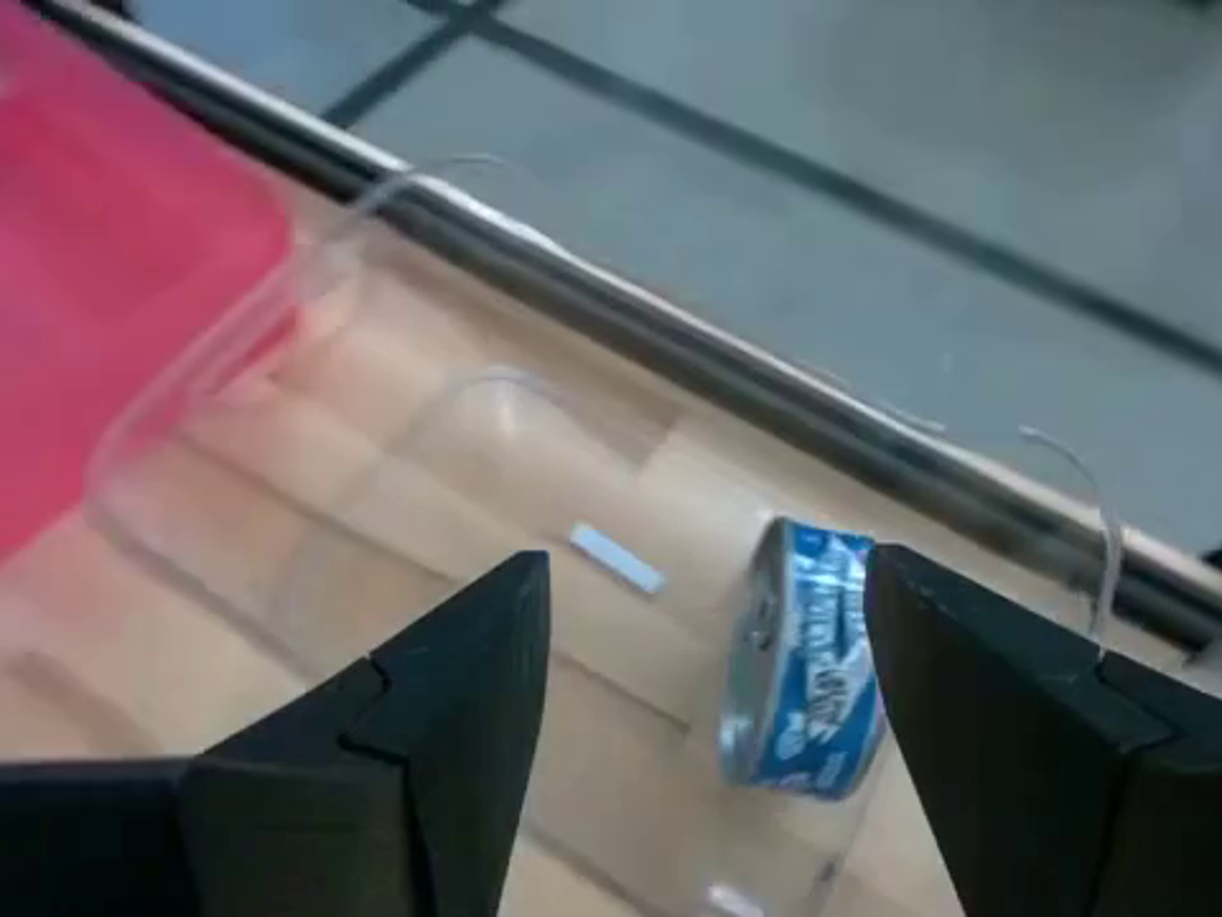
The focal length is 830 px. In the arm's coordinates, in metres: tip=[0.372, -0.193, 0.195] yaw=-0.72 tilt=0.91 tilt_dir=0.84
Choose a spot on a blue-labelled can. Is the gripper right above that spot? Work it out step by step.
Blue-labelled can: at (805, 689)
Spot straight below the gripper: (668, 820)
Offset right in the picture ≈ 0.035 m
Offset up in the picture ≈ 0.023 m
Picture right, in the arm's axes = (cos(yaw), sin(yaw)) = (cos(-0.72), sin(-0.72)) = (0.752, -0.659)
Picture up, in the arm's axes = (-sin(yaw), cos(yaw)) = (0.659, 0.752)
Move = offset right × picture right + offset up × picture up = 0.035 × (0.752, -0.659) + 0.023 × (0.659, 0.752) = (0.041, -0.006) m
Goal = tip + move = (0.372, -0.193) + (0.041, -0.006) = (0.413, -0.199) m
Distance to move = √(0.041² + (-0.006)²) = 0.041 m
Lined up (within 0.02 m)? 0.041 ≥ 0.02, so no
